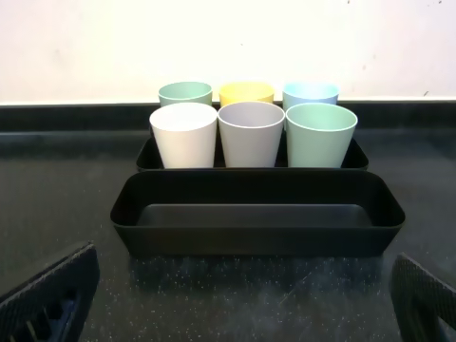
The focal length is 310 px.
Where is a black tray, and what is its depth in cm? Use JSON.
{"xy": [286, 212], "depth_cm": 34.0}
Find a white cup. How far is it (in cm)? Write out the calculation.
Position in the image: (182, 122)
Opposite edges: (154, 135), (215, 135)
Size in pixels = 215 − 154 = 61 px
Physical size ≈ 6.8 cm
Distance from the camera = focal length × physical size ÷ size in pixels = 310 × 6.8 ÷ 61 = 34.6 cm
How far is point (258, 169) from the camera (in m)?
0.332
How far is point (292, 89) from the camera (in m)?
0.429
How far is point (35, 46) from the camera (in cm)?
46.3
